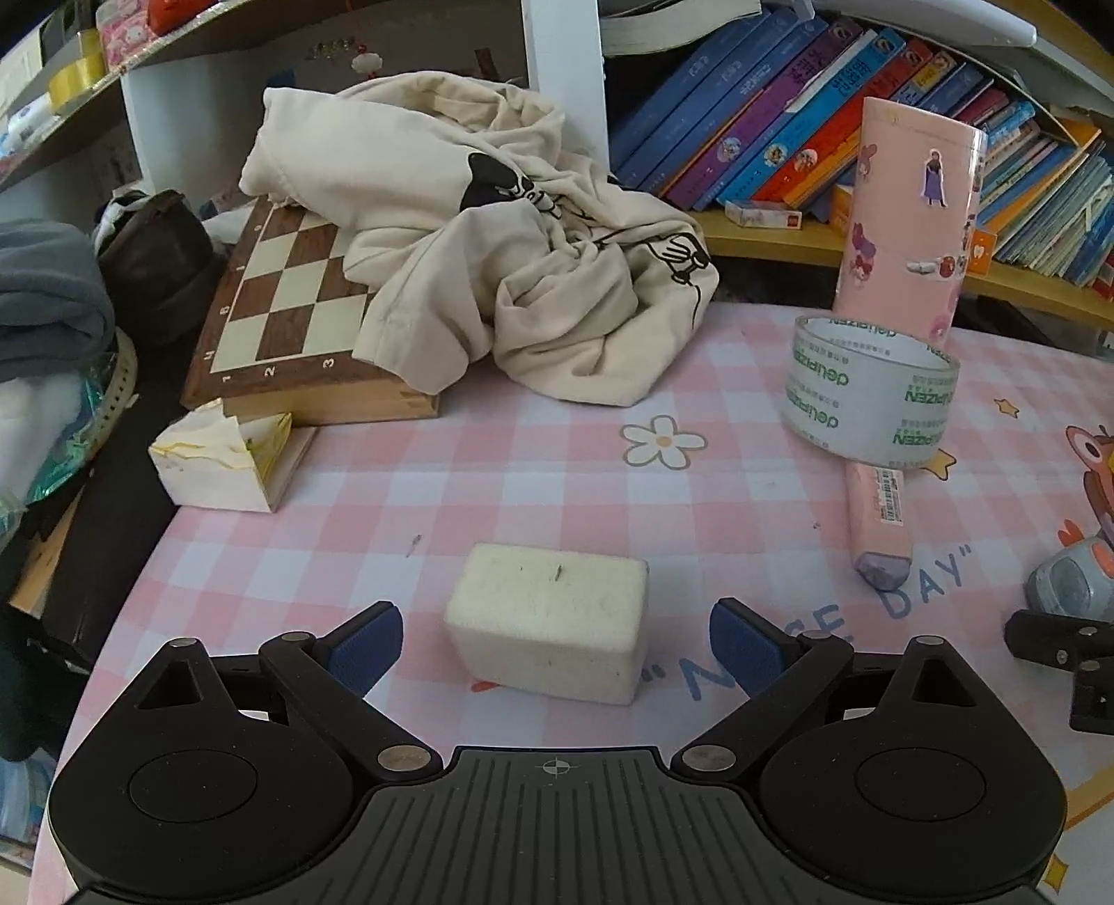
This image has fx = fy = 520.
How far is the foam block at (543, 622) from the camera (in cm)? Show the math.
True size ≈ 5.4 cm
Edge pixels: (445, 612), (646, 634)
Apparent size = √((646 - 445)² + (634 - 612)²) = 202 px
Distance = focal length × true size / apparent size = 520 × 5.4 / 202 = 13.9 cm
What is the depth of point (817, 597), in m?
0.172
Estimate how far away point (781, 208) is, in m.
0.345
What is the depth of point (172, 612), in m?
0.182
